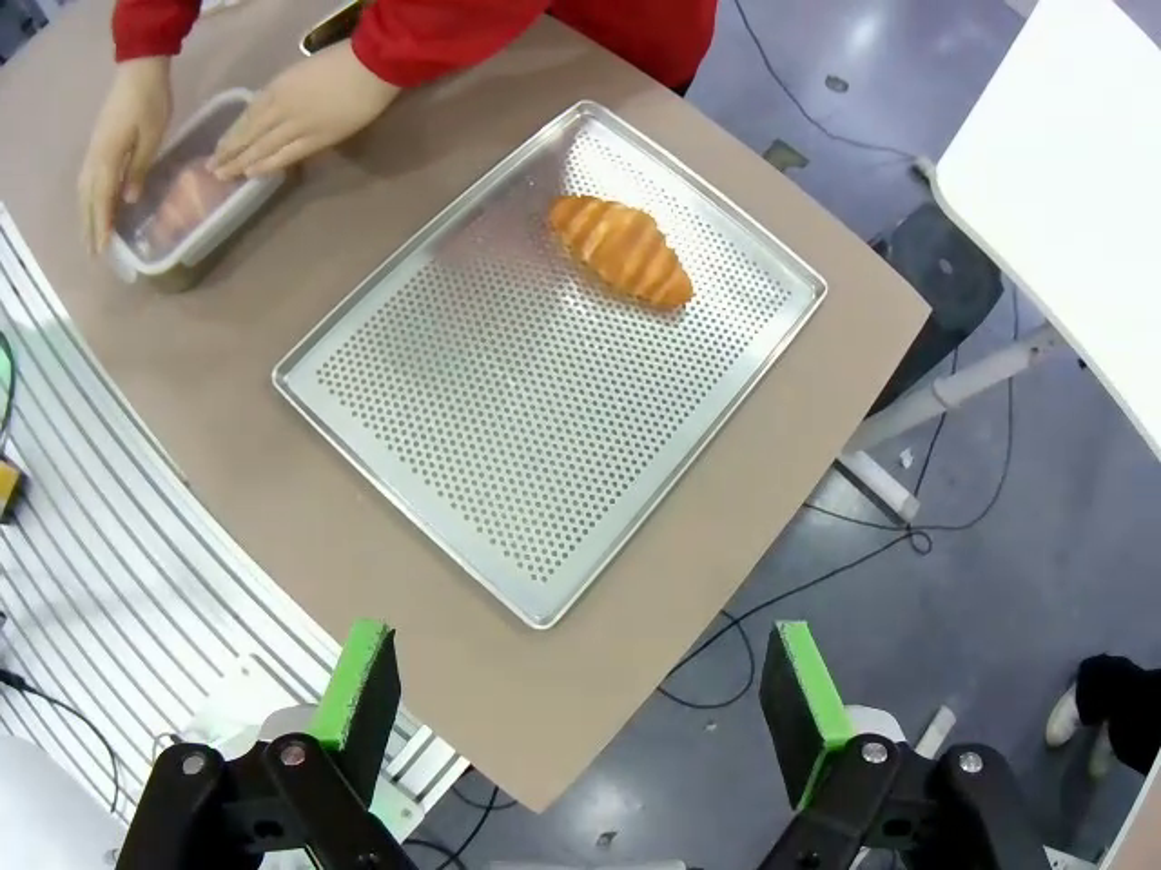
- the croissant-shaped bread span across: 7 cm.
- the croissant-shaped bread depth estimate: 52 cm.
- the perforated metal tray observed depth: 52 cm.
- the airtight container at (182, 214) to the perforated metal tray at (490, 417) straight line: 35 cm.
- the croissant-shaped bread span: 14 cm.
